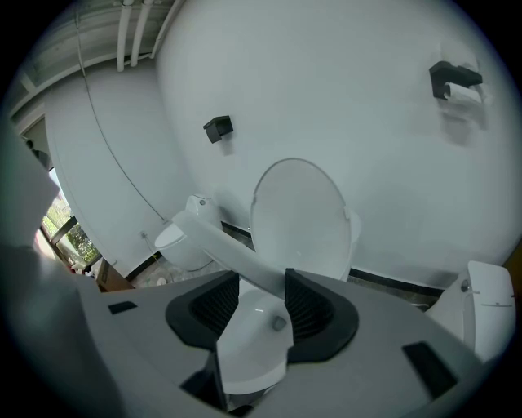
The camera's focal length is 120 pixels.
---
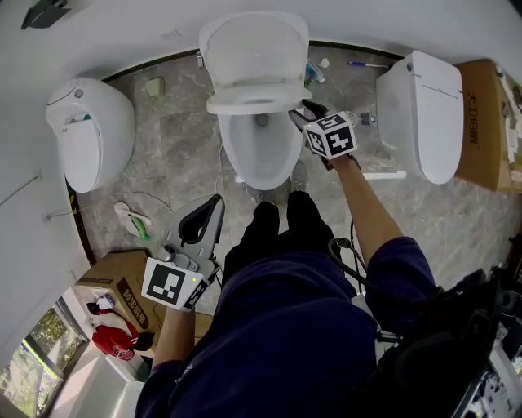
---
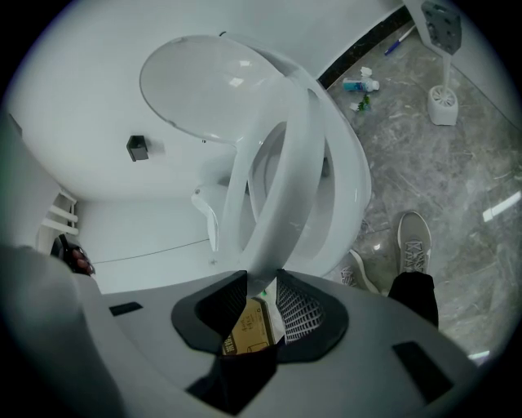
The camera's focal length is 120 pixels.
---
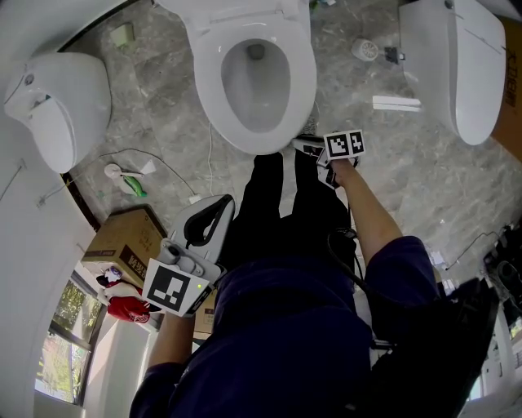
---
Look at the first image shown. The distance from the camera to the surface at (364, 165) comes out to 37.4 cm.
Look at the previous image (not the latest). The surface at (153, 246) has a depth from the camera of 123.6 cm.
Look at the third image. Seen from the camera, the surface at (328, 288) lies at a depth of 6.7 cm.
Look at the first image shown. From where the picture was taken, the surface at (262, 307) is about 46.5 cm away.
